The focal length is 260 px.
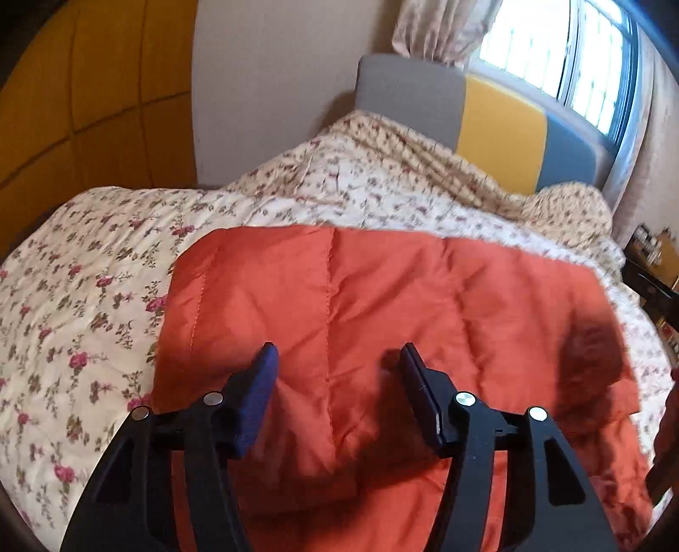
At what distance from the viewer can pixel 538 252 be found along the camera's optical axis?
0.504 metres

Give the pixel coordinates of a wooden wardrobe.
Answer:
[85,85]

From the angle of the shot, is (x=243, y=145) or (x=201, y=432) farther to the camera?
(x=243, y=145)

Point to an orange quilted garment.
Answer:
(382, 306)

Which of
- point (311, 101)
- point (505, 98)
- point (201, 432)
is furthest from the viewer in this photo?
point (311, 101)

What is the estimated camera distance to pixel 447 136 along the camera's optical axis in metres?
0.742

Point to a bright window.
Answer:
(551, 46)

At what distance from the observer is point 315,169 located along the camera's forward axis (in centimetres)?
50.0

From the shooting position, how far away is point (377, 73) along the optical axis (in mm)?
680

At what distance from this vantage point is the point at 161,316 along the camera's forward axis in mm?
196

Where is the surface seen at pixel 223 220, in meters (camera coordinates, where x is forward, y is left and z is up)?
(0.303, 0.147, 0.080)

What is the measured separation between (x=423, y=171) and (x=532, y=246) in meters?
0.448

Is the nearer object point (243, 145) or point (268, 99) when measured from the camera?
point (268, 99)

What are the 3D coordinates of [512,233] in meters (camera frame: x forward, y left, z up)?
(0.512, -0.408, 0.119)

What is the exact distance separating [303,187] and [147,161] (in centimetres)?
106.4

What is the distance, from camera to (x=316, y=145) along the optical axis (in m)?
0.612

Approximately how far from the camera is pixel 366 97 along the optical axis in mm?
725

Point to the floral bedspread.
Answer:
(85, 297)

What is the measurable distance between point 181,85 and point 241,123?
447 mm

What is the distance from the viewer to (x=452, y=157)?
73.7 centimetres

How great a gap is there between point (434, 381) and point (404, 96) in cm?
93.0
